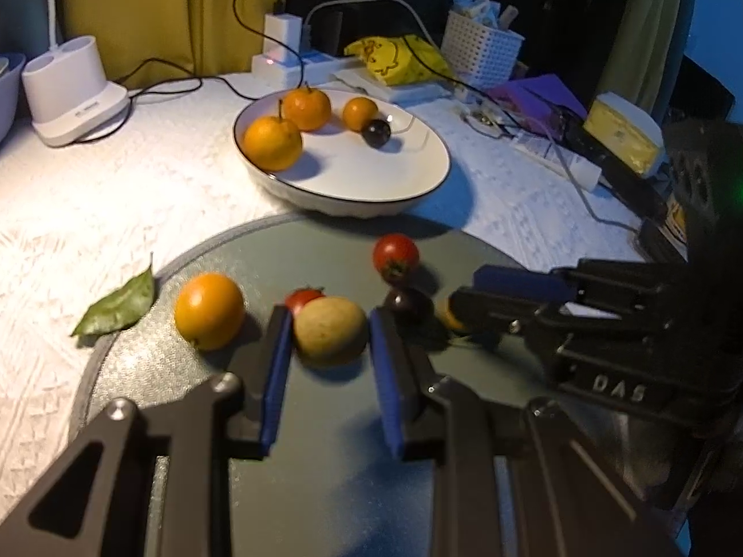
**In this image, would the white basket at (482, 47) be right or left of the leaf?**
Right.

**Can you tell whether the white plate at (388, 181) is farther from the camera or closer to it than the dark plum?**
Farther.

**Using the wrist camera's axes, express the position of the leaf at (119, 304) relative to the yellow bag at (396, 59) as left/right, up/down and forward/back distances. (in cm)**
Left 19.5 cm, down 24.7 cm and back 21.8 cm.

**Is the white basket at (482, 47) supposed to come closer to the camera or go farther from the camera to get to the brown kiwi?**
Closer.

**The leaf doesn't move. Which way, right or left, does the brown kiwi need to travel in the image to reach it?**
Left.

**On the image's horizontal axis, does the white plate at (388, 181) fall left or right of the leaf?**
Right.

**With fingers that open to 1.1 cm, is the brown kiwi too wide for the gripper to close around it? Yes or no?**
Yes.

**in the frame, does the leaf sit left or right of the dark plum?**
Left.

